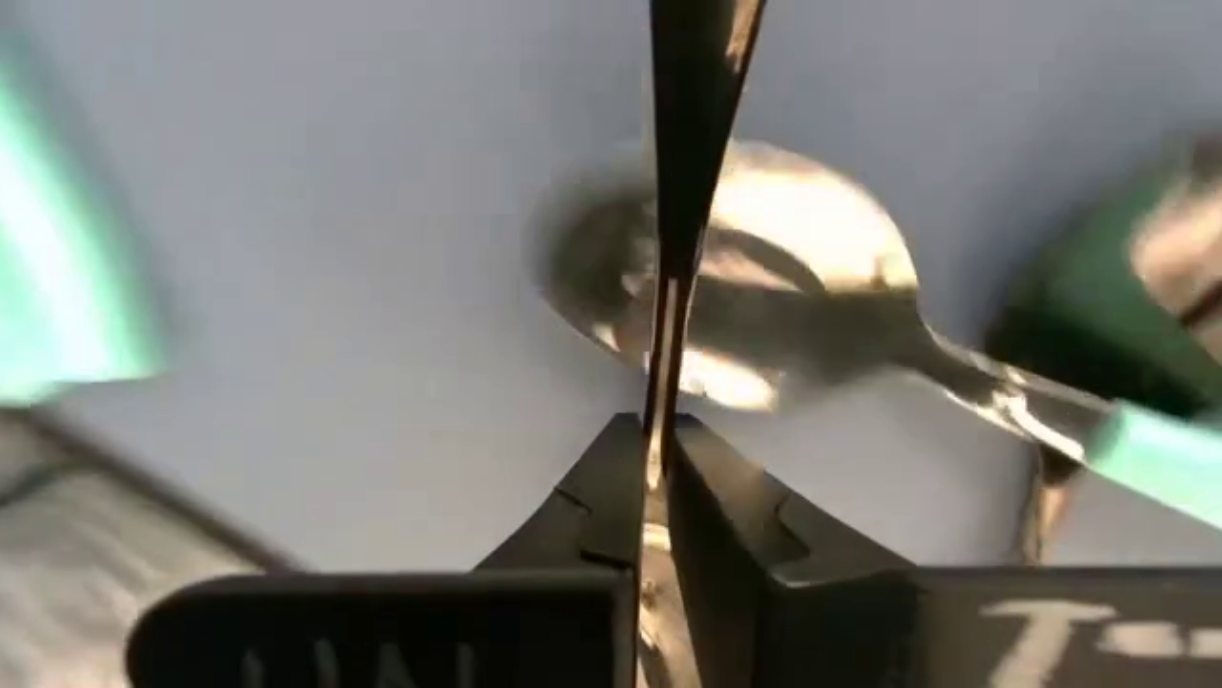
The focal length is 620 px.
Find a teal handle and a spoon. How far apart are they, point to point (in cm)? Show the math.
Teal handle: at (1152, 450), depth ≈ 8.0 cm
Spoon: at (804, 308), depth ≈ 9.3 cm
Offset in the image plane ≈ 4.6 cm
Depth offset = 9.3 − 8.0 = 1.3 cm
Distance = √(offset in the image plane² + depth offset²) = √(4.6² + 1.3²) = 4.8 cm
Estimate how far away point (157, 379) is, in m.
0.144
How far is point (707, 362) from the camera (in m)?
0.102
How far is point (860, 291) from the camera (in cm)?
9.1
